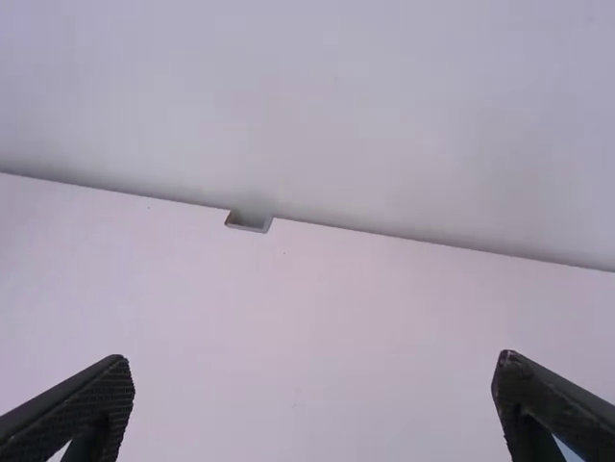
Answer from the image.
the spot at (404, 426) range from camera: 35.7 centimeters
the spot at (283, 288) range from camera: 46.1 centimeters
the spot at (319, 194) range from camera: 51.7 centimeters
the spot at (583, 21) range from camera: 30.5 centimeters
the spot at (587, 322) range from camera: 41.9 centimeters
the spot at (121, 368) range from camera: 9.1 centimeters
